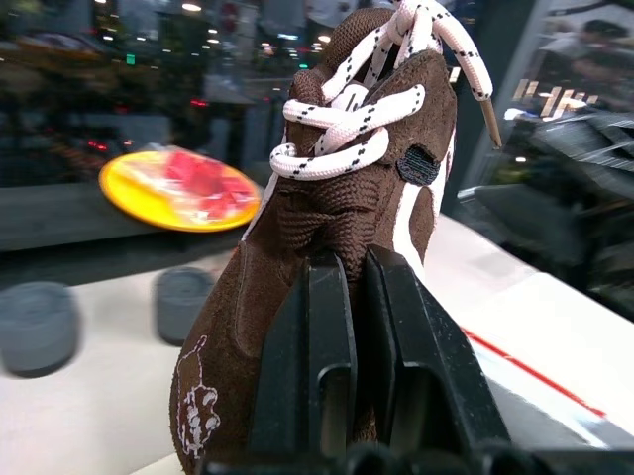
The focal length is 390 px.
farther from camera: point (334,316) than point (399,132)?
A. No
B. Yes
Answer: A
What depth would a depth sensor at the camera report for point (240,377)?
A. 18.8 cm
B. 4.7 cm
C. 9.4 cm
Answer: C
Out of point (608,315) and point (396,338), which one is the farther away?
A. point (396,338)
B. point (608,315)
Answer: B
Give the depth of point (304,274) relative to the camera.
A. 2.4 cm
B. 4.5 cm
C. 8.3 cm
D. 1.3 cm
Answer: C
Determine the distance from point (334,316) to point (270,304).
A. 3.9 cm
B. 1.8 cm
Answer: A
